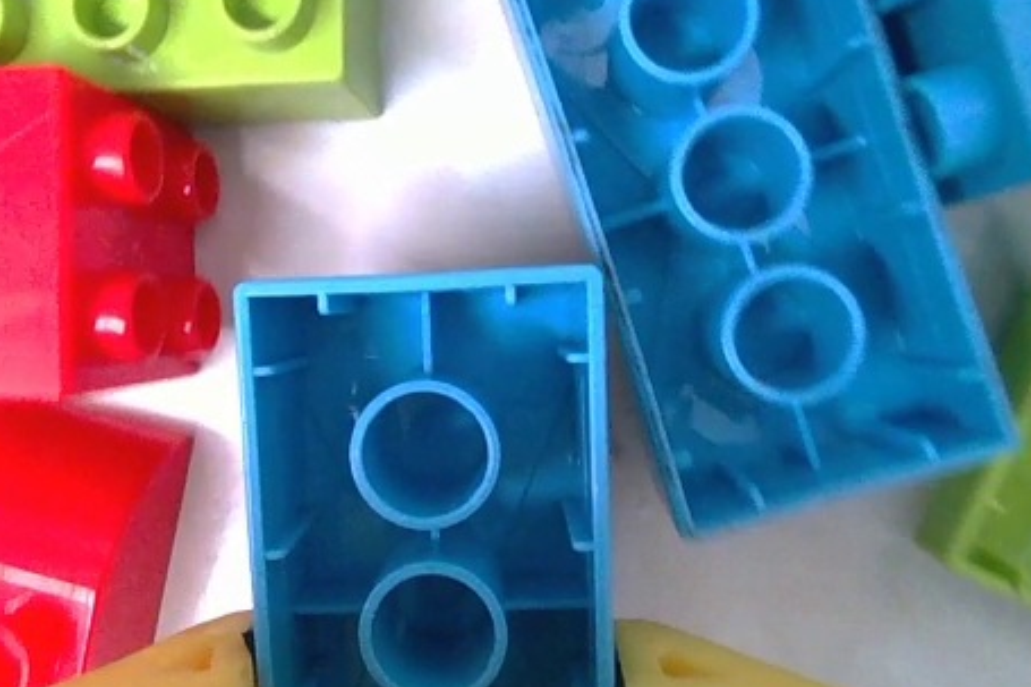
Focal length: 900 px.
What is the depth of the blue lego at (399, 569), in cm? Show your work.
Real size ≈ 3.1 cm
Opposite edges: (255, 574), (608, 564)
Apparent size = sqrt((608 - 255)^2 + (574 - 564)^2) = 353 px
Distance from the camera = focal length * real size / apparent size = 900 * 3.1 / 353 = 7.9 cm
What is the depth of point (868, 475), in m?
0.084
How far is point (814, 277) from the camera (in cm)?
8.1
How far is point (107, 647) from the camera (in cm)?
10.0
